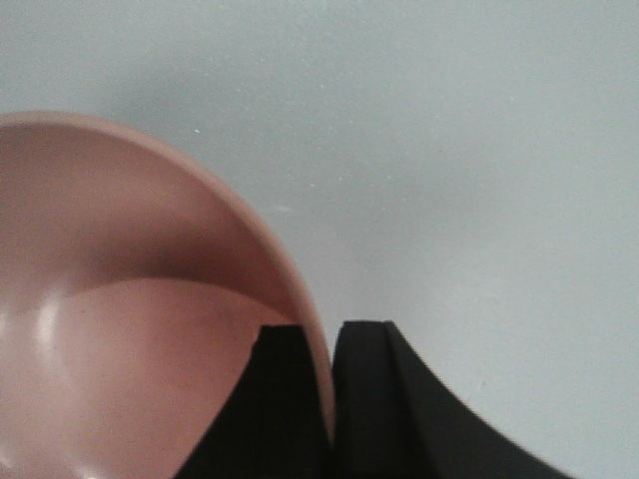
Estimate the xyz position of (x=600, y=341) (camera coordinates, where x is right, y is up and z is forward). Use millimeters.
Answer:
(126, -51, 221)

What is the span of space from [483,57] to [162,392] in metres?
0.198

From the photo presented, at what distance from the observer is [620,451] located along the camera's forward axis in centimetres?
21.8

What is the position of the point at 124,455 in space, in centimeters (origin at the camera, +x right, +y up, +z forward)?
(-5.5, -6.5, 14.2)

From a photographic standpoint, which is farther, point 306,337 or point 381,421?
point 306,337

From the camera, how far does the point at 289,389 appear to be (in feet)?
0.282

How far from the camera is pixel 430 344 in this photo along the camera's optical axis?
228 mm

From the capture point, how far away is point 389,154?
23.3 cm

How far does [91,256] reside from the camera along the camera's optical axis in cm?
14.1

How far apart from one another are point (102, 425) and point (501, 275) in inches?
6.77

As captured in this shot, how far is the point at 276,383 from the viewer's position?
88 mm

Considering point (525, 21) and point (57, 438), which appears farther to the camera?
point (525, 21)

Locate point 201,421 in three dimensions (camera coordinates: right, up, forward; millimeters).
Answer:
(-34, -57, 144)

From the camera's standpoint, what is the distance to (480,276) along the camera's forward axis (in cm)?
22.7

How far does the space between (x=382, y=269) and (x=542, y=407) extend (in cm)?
9.3

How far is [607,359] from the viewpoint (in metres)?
0.220

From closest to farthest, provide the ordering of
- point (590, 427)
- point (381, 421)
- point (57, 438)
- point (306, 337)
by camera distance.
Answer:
point (381, 421), point (306, 337), point (57, 438), point (590, 427)

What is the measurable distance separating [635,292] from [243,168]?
0.187 m

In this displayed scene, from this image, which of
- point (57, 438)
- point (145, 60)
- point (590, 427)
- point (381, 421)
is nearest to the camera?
point (381, 421)

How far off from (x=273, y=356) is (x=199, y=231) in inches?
2.03

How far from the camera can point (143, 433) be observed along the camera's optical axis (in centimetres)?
14.3

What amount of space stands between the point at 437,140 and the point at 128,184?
15.2 cm
